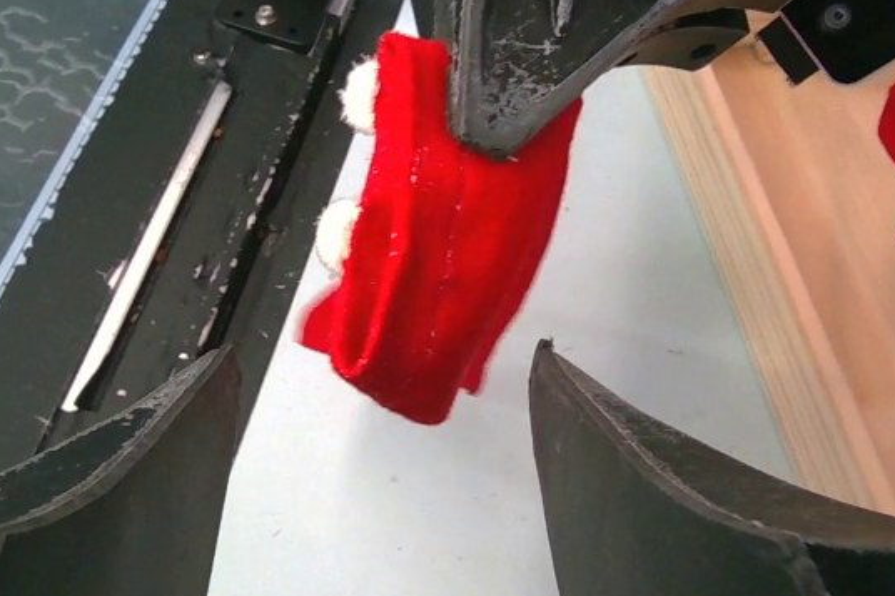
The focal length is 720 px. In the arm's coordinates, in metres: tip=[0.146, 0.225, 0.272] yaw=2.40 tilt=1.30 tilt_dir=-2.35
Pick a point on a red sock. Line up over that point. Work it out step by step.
Red sock: at (460, 207)
Where the gripper would land: (382, 368)
Error right in the picture ≈ 0.011 m
Error up in the picture ≈ 0.024 m
Picture right, in the arm's axes = (cos(yaw), sin(yaw)) = (cos(2.40), sin(2.40)) = (-0.737, 0.675)
Picture up, in the arm's axes = (-sin(yaw), cos(yaw)) = (-0.675, -0.737)
Move = error right × picture right + error up × picture up = 0.011 × (-0.737, 0.675) + 0.024 × (-0.675, -0.737) = (-0.024, -0.010) m
Target = tip + move = (0.146, 0.225) + (-0.024, -0.010) = (0.122, 0.215) m
Distance to move = √((-0.024)² + (-0.010)²) = 0.026 m
Lined up to begin with (within 0.02 m)? 0.026 ≥ 0.02, so no
